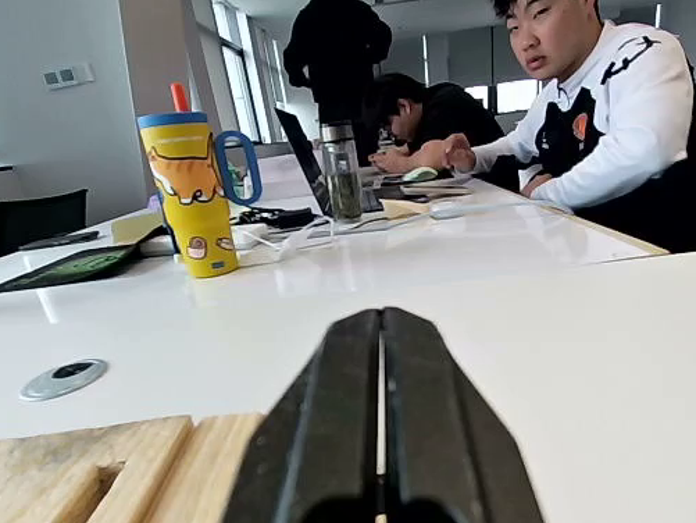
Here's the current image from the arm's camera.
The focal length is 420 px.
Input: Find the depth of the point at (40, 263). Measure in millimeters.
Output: 883 mm.
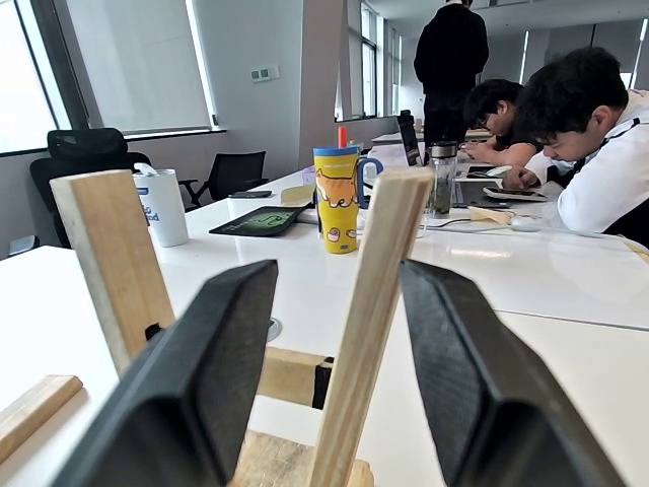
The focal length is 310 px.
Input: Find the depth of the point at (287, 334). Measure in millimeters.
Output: 398 mm.
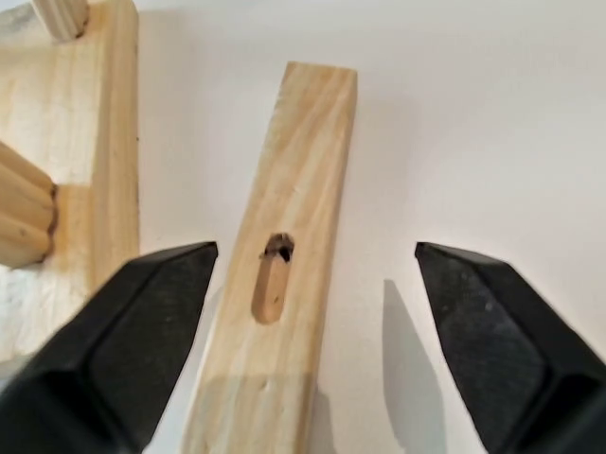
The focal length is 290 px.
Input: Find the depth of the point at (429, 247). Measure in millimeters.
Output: 90 mm.
